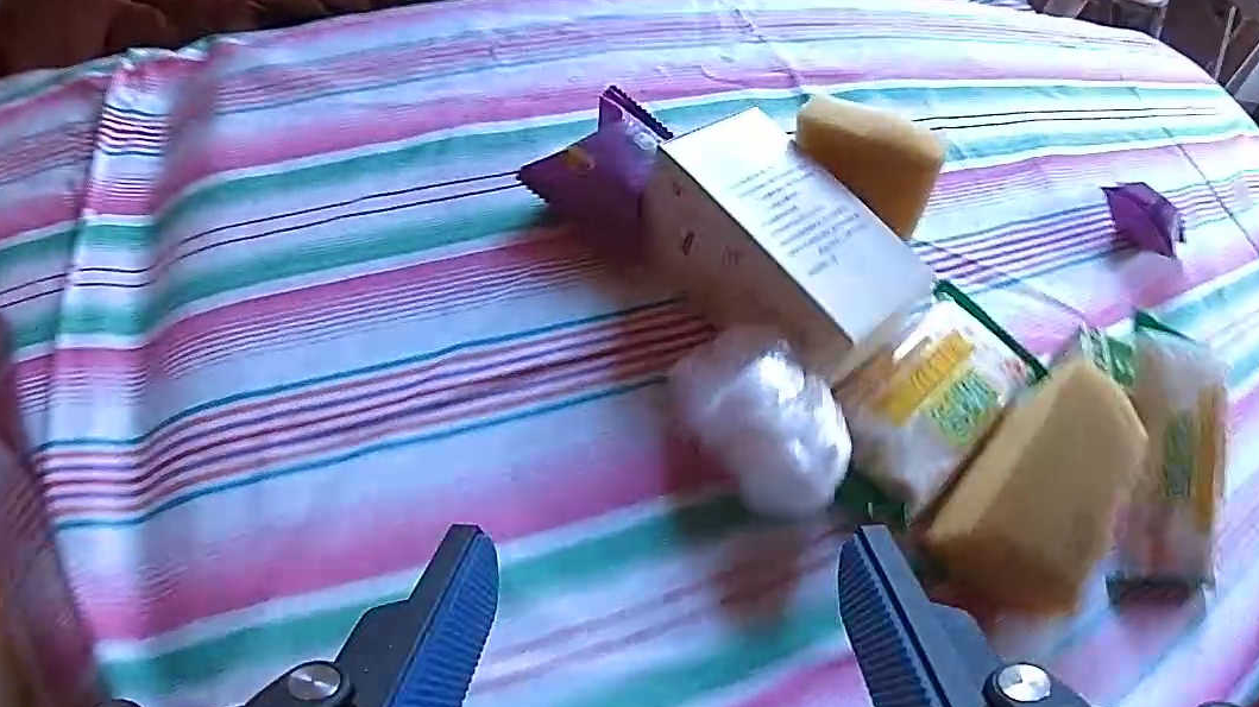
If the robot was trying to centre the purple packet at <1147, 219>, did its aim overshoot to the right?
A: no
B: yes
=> A
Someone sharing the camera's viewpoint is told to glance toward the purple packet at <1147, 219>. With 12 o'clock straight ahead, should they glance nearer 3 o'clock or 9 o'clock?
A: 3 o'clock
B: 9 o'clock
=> A
